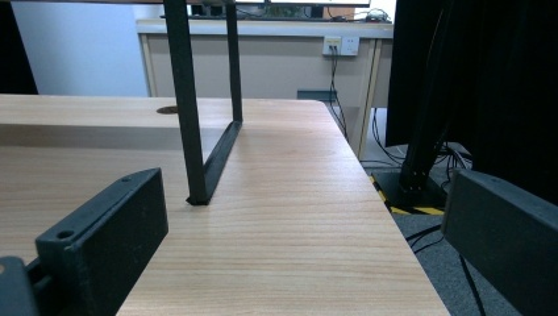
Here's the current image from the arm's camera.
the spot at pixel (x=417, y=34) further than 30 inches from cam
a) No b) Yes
b)

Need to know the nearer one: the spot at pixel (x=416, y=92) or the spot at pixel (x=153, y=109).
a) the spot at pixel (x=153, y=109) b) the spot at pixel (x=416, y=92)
a)

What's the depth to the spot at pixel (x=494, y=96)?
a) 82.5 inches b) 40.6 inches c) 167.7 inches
b)

